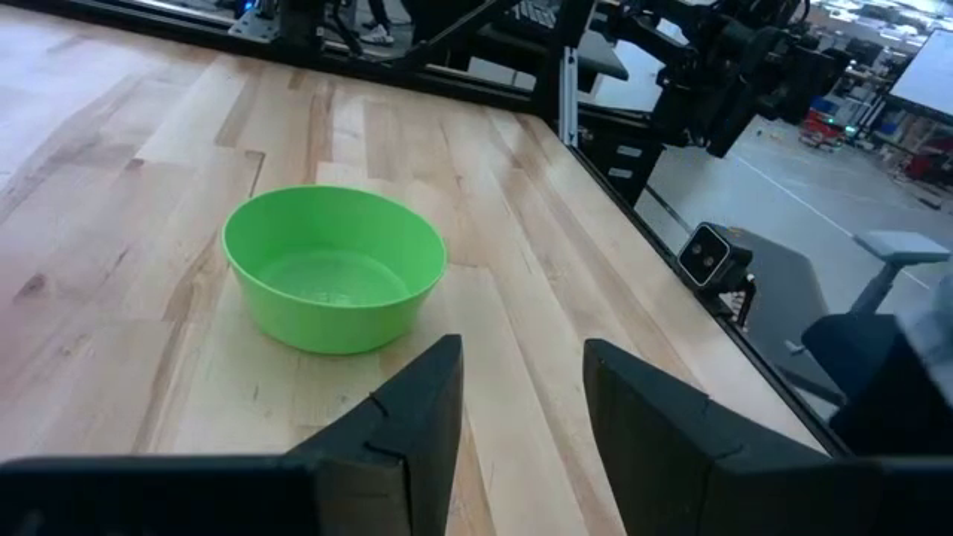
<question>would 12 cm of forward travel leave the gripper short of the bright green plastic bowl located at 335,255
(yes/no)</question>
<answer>yes</answer>
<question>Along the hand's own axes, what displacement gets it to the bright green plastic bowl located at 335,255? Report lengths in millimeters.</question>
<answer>106 mm left, 42 mm down and 206 mm forward.</answer>
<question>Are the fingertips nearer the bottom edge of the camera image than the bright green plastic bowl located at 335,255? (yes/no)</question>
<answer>Yes.</answer>
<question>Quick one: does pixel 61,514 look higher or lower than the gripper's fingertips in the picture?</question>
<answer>Lower.</answer>
